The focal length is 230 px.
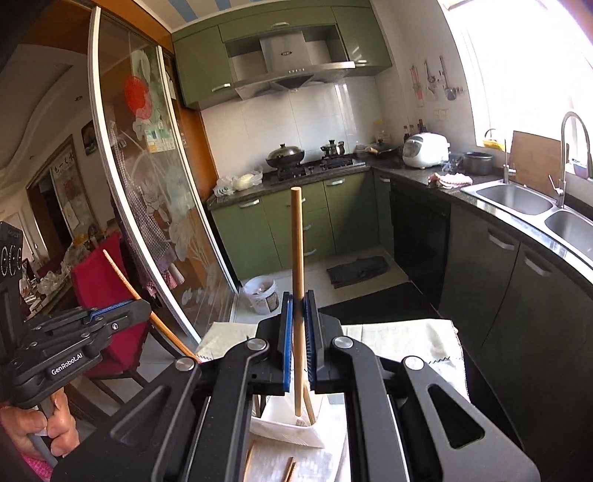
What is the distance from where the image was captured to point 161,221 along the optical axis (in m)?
0.992

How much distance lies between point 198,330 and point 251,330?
71.4 centimetres

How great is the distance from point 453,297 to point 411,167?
842 mm

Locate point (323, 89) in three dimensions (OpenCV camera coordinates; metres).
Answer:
(0.273, -1.446, 1.764)

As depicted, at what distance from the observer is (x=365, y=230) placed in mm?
1820

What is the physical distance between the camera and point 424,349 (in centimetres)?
36.0

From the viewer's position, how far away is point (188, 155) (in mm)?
1477

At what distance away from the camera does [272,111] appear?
1829 mm

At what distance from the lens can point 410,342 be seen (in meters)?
0.385

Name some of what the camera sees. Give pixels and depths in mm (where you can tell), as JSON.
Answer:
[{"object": "red chair", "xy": [106, 296], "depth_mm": 784}, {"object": "holder", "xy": [288, 425]}]

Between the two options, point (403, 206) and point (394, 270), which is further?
point (394, 270)

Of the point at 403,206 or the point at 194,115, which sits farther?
the point at 194,115

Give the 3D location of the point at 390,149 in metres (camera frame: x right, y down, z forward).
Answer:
(0.769, -0.759, 1.598)

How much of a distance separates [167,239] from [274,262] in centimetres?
100.8

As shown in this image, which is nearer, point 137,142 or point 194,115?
point 137,142

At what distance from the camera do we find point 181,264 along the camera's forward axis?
43.25 inches

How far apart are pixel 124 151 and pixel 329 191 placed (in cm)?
135.6

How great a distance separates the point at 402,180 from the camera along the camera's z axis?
3.835ft
